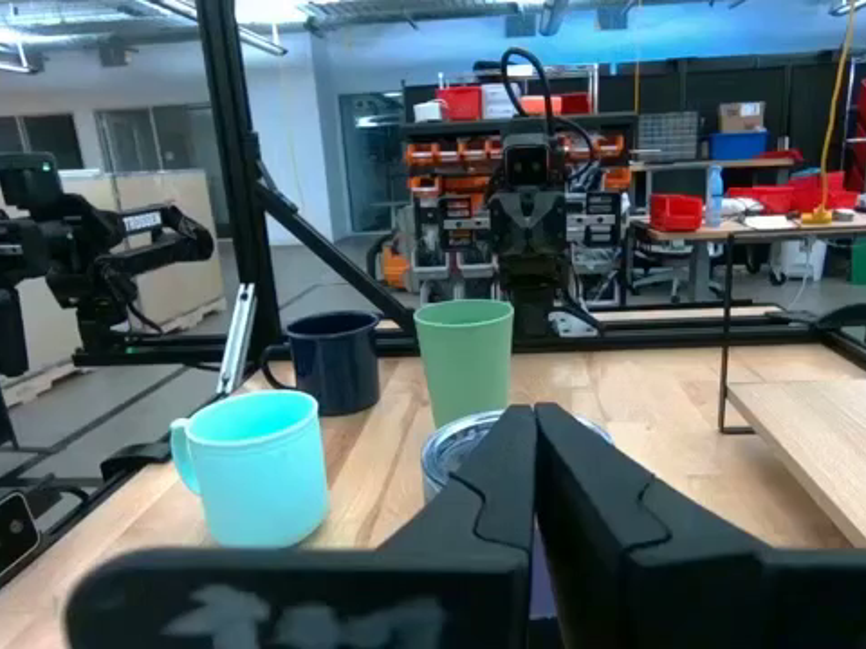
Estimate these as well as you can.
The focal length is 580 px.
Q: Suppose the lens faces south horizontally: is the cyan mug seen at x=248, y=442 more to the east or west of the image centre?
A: East.
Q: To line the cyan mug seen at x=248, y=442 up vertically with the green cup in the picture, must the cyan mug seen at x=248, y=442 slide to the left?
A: No.
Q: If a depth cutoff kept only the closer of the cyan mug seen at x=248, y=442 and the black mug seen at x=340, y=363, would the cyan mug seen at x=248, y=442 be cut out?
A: No.
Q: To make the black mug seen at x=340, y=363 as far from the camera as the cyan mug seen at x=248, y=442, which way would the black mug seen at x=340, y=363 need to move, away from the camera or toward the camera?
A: Toward the camera.
